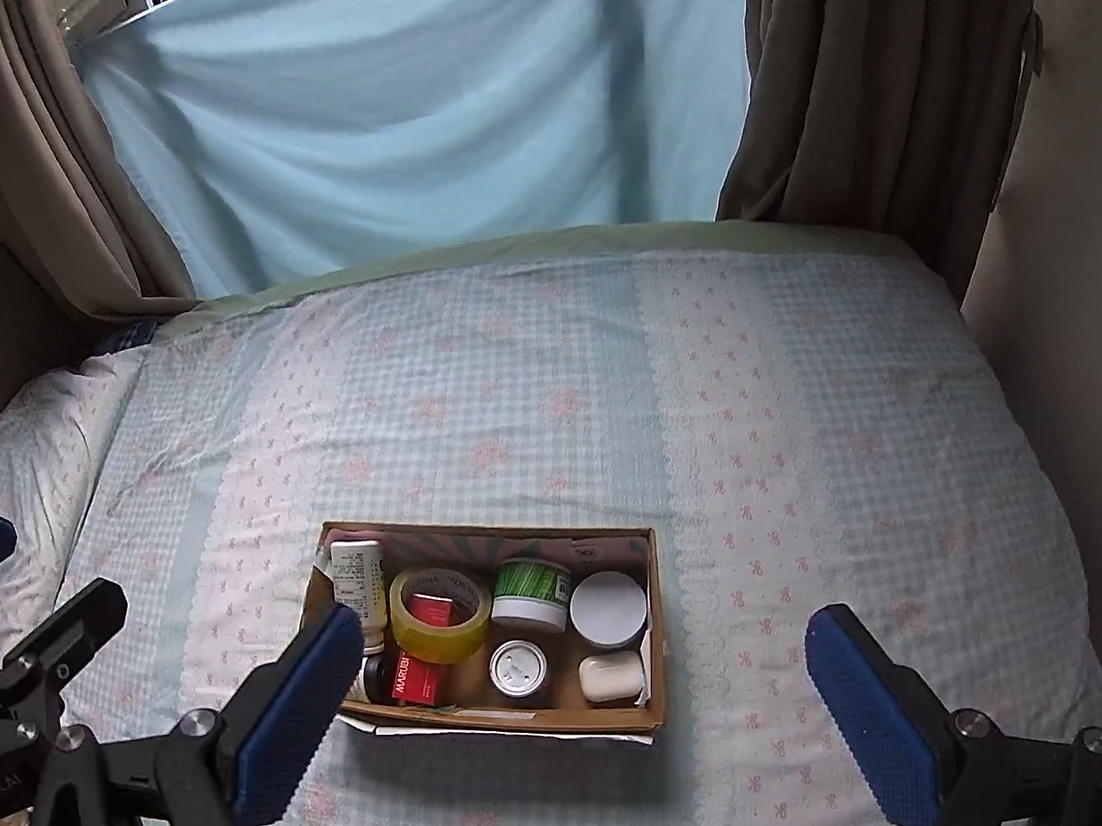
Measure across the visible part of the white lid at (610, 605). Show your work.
Actual size ≈ 6.8 cm
Edges: (581, 635), (635, 582)
Size in the image = √((635 − 581)² + (635 − 582)²) = 76 px
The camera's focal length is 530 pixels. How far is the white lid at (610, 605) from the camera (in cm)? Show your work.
Distance from the camera = focal length × actual size ÷ size in the image = 530 × 6.8 ÷ 76 = 47.4 cm
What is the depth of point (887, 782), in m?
0.071
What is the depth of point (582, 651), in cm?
48.0
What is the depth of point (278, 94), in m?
0.703
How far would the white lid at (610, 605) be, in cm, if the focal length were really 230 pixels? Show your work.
Distance from the camera = focal length × actual size ÷ size in the image = 230 × 6.8 ÷ 76 = 20.6 cm
